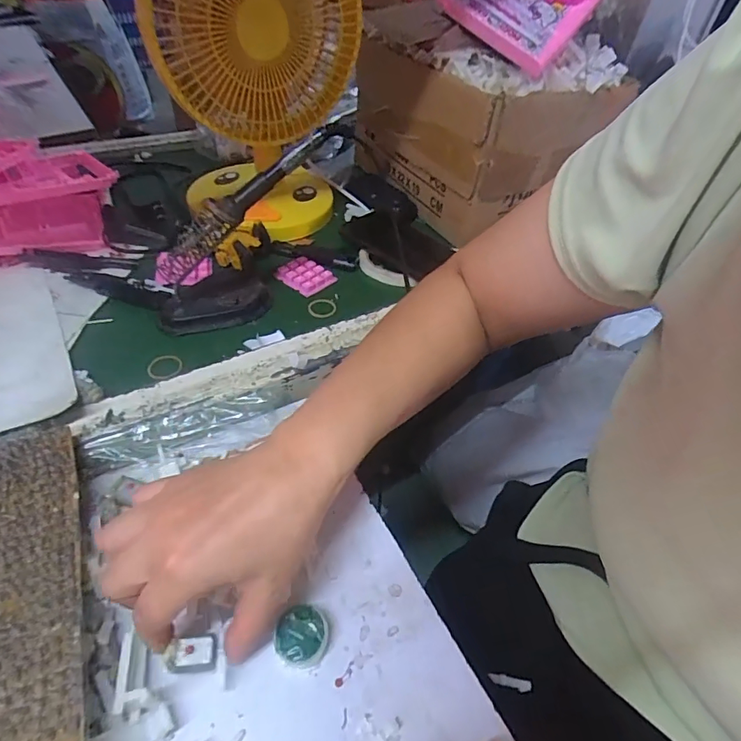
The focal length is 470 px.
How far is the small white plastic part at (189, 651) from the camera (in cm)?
27.2
